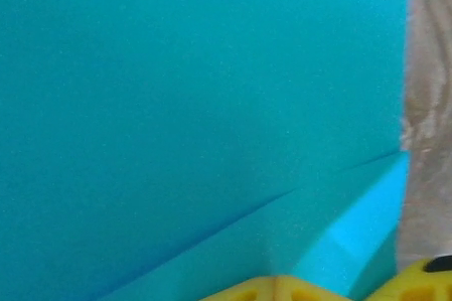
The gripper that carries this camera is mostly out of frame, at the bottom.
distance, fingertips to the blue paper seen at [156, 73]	5.8 cm
